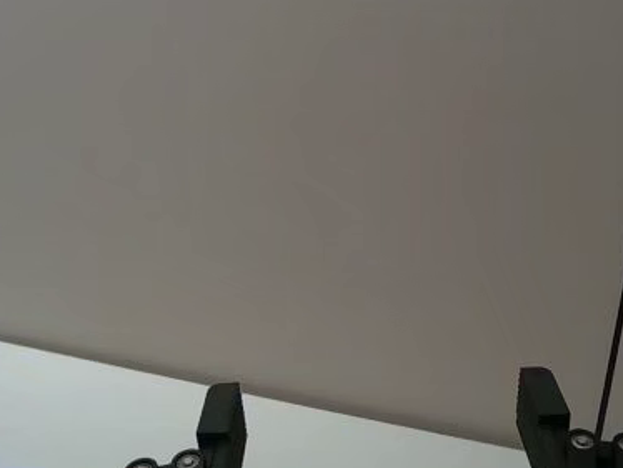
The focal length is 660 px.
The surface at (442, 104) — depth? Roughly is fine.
0.38m

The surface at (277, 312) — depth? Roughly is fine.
0.48m

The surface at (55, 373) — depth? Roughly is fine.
0.55m

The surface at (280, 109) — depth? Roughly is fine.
0.42m

